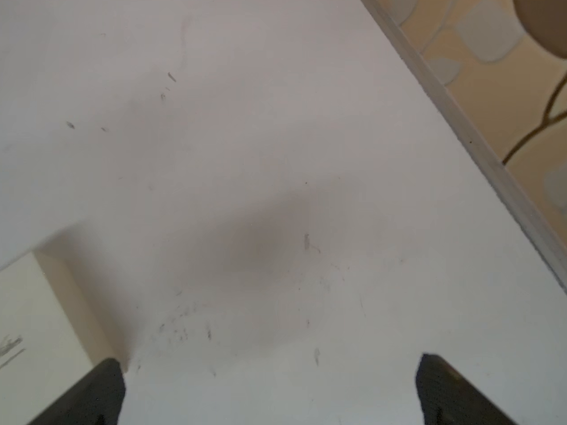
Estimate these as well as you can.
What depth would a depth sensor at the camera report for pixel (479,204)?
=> Approximately 27.8 cm.
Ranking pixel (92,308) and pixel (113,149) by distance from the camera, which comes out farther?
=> Pixel (113,149).
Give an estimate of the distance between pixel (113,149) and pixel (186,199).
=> Approximately 8.0 cm.
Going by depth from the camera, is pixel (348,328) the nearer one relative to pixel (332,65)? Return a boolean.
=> True
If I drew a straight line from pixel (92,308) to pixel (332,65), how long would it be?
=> Approximately 30.0 cm.
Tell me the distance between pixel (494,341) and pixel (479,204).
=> Approximately 10.6 cm.
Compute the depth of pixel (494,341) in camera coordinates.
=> Approximately 23.5 cm.
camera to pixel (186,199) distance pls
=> Approximately 24.3 cm.
